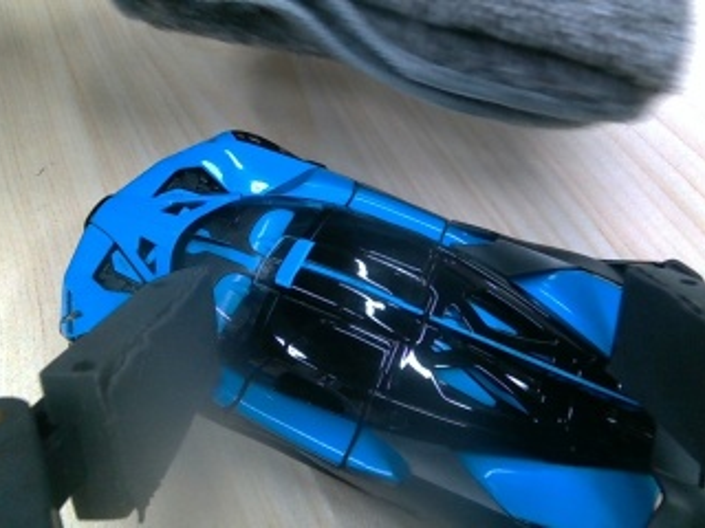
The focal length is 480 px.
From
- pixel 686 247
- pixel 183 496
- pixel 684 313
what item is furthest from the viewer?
pixel 686 247

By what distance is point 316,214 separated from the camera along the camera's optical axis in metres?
0.115

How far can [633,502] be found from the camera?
0.261 feet

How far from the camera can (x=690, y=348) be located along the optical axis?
2.65 inches

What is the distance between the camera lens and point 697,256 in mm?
138

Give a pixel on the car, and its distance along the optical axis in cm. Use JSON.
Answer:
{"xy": [382, 320], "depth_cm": 9.9}

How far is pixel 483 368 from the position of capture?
3.72 inches

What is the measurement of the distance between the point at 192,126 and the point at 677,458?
0.160m

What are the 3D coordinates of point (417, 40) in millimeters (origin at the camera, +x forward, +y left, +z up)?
(109, -15, 51)

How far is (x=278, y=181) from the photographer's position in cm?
12.0

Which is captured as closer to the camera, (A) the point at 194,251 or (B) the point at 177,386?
(B) the point at 177,386

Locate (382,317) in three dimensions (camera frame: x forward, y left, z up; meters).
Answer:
(0.099, -0.006, -0.011)

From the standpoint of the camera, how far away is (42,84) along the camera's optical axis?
0.572 feet

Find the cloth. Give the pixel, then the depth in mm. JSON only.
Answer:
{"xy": [459, 42], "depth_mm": 107}

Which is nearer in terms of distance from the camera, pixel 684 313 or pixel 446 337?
pixel 684 313

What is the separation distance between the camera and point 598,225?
0.143m

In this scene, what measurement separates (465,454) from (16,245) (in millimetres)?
137

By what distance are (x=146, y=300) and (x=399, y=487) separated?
0.189ft

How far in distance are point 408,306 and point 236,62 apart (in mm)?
127
